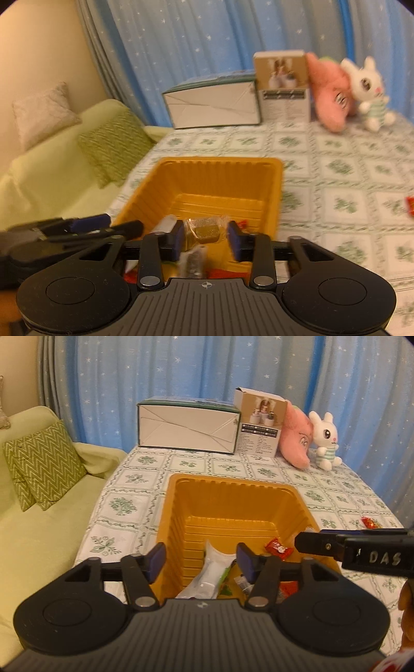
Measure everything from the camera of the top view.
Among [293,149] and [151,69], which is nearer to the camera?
[293,149]

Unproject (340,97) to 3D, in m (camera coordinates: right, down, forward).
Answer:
(0.339, -0.207, 0.369)

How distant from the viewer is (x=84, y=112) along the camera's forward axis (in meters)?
1.09

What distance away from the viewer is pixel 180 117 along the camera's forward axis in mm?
564

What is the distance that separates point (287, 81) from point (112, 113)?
1139 millimetres

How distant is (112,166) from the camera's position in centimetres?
105.3

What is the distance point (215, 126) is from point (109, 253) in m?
0.51

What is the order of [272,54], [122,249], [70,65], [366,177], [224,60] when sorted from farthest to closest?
[70,65]
[224,60]
[272,54]
[366,177]
[122,249]

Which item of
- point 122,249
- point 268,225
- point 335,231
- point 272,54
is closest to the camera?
point 122,249

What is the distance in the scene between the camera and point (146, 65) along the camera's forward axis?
1021 millimetres

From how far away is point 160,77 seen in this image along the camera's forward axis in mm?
1044

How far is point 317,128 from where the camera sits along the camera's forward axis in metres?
0.41

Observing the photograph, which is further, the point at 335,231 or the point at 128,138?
the point at 128,138

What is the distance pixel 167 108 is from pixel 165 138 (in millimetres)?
92

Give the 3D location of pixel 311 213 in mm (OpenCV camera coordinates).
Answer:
(157, 51, 254)

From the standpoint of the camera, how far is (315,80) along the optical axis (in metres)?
0.39

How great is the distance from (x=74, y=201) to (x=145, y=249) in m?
1.28

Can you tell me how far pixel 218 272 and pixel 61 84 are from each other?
1.55m

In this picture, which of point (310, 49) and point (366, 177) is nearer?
point (366, 177)

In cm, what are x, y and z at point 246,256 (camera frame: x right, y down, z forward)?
(2.1, 4.0, 9.2)

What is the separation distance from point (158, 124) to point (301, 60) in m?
1.12

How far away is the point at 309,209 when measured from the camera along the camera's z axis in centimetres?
25.9

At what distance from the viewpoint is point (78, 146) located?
1014 millimetres
